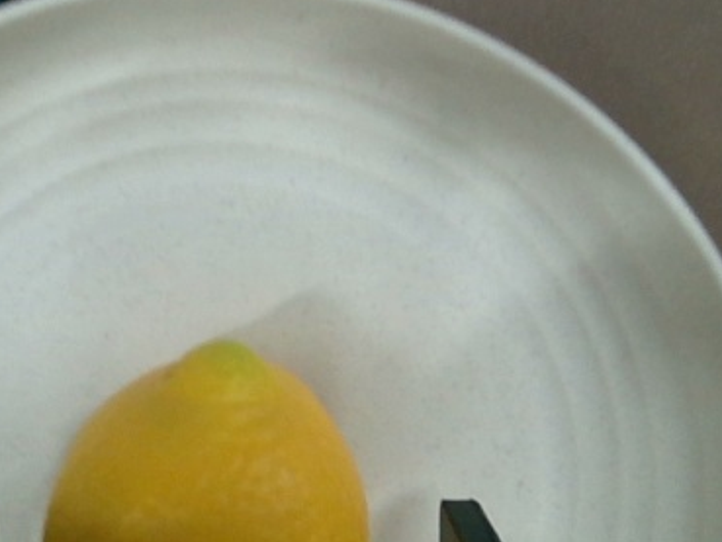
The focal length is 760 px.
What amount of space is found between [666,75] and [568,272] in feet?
0.16

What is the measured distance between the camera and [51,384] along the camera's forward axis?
168 mm

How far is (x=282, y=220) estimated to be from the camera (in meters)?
0.17

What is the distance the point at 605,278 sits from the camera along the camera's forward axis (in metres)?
0.16

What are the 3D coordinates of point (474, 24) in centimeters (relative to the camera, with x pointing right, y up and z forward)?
(2.4, 5.3, 16.4)

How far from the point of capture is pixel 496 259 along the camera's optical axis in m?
0.17

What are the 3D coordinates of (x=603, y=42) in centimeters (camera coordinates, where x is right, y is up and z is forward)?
(5.3, 5.0, 17.0)

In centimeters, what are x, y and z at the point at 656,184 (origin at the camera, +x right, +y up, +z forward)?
(5.4, 1.6, 14.6)

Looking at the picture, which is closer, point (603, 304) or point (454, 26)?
point (454, 26)

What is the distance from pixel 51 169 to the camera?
6.09 inches

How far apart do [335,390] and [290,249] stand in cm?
3.3

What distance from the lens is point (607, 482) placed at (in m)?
0.18

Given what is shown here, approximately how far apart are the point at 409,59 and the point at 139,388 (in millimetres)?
85

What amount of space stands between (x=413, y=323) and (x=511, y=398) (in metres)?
0.03

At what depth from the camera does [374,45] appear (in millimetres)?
151

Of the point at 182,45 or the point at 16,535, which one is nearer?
the point at 182,45

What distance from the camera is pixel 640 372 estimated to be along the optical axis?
0.544 ft

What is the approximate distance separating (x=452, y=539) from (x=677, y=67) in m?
0.11

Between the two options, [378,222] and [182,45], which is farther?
[378,222]

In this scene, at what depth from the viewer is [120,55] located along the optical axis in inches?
5.57

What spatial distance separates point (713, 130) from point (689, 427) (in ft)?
0.21
